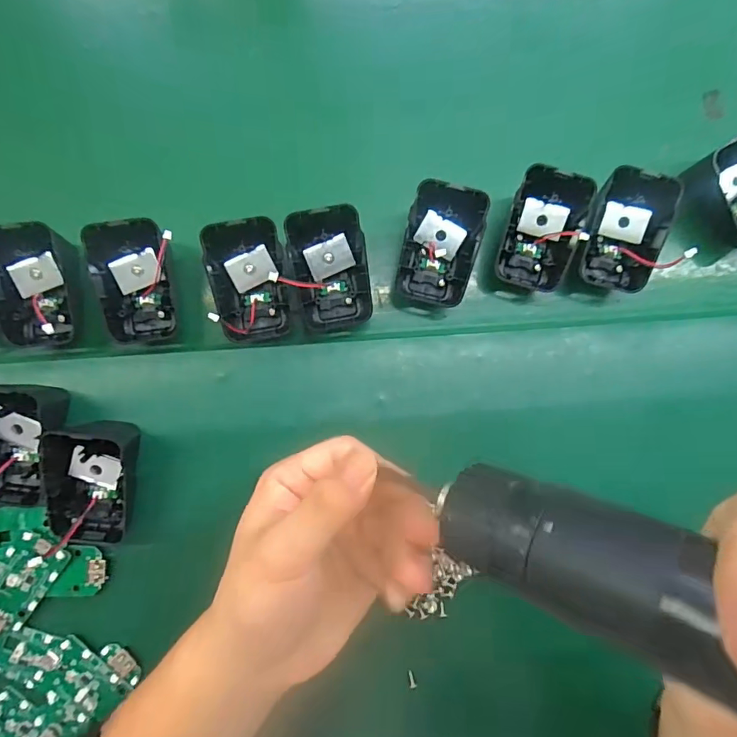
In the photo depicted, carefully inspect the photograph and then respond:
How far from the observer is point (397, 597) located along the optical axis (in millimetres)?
198

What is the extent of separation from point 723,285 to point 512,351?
0.507ft

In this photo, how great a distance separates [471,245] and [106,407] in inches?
9.68

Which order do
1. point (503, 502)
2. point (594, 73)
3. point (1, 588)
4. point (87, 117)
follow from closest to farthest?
point (503, 502), point (1, 588), point (594, 73), point (87, 117)

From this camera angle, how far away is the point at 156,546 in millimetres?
295

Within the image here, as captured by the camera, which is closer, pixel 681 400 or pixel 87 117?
pixel 681 400

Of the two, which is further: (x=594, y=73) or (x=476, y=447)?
(x=594, y=73)

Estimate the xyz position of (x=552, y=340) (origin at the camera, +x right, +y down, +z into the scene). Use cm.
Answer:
(11.8, -1.8, 30.9)

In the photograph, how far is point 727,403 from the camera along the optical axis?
0.31 m

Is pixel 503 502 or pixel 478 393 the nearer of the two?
pixel 503 502

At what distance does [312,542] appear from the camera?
0.623ft

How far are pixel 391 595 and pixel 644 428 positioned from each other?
0.20 m

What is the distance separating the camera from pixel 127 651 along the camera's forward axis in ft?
0.96

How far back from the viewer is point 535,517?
13.4cm

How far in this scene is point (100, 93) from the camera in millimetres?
948

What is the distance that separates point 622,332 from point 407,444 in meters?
0.16

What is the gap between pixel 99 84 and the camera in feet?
3.09

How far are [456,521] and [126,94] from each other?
1.14 metres

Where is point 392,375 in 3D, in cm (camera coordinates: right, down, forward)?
(1.5, 0.5, 30.5)

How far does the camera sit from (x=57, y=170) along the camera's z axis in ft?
3.10

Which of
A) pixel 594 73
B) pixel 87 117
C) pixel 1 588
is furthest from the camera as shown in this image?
pixel 87 117

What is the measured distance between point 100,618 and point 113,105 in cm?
103.4

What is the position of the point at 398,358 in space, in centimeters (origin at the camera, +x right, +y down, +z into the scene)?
(1.9, -0.6, 30.5)
